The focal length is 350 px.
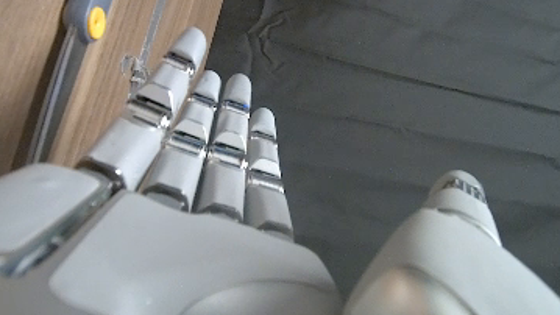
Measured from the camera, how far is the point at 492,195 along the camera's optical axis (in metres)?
0.612

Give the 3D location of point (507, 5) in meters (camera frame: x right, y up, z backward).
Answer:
(0.429, 0.267, -0.659)

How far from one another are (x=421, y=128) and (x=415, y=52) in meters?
0.130

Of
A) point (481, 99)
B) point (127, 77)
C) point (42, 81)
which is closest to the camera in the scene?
point (42, 81)

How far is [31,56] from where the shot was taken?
15.9cm

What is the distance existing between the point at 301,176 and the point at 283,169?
33 millimetres

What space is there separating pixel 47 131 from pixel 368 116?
51.2 centimetres

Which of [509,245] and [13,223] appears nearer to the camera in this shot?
[13,223]

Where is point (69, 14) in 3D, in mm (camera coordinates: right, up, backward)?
(-110, 69, -172)

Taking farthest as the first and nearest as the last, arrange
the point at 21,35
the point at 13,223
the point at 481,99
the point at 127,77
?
the point at 481,99
the point at 127,77
the point at 21,35
the point at 13,223

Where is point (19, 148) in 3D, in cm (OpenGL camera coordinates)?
(-13.0, 0.4, -16.7)

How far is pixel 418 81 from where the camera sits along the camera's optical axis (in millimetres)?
620

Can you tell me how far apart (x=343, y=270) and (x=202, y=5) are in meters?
0.426

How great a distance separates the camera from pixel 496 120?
2.067 feet

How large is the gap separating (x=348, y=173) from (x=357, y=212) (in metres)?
0.060

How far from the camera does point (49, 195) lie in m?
0.064

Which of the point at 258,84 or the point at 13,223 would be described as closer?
the point at 13,223

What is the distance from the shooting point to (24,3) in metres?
0.146

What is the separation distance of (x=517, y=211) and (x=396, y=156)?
0.729ft

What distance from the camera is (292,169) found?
0.575m

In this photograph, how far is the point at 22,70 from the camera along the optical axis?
0.155 metres

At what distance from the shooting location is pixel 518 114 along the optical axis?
0.637 metres

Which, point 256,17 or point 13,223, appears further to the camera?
point 256,17
